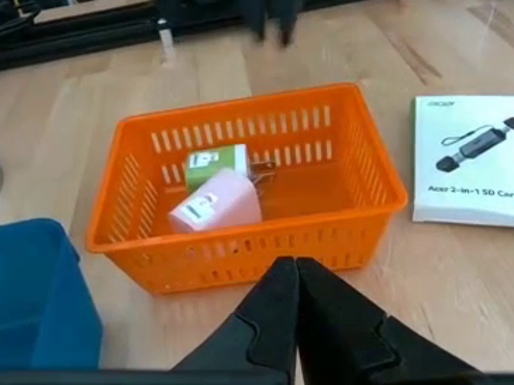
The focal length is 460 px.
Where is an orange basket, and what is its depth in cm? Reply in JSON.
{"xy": [331, 193], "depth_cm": 29.5}
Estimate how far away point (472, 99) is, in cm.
32.6
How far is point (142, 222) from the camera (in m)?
0.280
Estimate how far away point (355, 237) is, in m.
0.224
